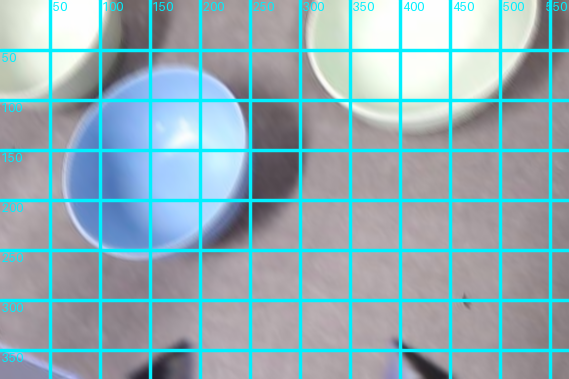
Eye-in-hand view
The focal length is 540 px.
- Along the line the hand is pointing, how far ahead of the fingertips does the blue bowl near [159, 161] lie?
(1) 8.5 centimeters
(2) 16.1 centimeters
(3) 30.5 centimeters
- 3
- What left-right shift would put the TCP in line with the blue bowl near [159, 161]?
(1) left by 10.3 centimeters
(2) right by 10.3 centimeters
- 1
